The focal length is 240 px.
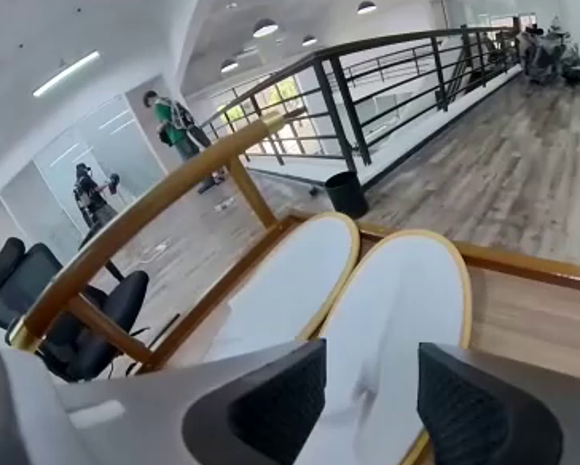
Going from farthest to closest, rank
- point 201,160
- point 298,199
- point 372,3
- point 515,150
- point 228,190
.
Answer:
point 372,3
point 228,190
point 298,199
point 515,150
point 201,160

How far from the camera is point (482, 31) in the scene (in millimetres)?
1969

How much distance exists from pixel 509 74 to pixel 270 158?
4510 millimetres

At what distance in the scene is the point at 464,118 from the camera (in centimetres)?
197.9

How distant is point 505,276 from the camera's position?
12.2cm

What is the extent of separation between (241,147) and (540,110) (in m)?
3.030

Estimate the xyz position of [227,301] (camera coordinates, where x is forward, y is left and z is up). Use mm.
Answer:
(281, 74, -78)

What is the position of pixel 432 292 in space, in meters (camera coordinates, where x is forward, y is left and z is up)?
(0.146, -0.098, -0.044)

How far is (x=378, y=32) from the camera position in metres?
4.976

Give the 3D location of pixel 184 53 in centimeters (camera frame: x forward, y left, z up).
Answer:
(349.3, 193.0, 283.5)

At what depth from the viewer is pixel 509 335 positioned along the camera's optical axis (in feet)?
0.321

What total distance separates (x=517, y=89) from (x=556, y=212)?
3.145m

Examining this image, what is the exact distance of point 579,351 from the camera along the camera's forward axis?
2.45 inches

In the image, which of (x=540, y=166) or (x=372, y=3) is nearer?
(x=540, y=166)

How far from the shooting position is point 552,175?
835 millimetres

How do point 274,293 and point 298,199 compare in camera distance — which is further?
point 298,199

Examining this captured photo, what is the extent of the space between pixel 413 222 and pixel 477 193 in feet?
1.434

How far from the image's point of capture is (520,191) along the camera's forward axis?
0.900 metres

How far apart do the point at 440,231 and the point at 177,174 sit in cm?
114.8

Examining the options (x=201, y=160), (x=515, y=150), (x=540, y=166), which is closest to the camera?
(x=201, y=160)

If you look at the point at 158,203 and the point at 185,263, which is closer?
the point at 158,203

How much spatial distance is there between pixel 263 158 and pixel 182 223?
4.613 feet

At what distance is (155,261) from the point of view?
104.37 inches
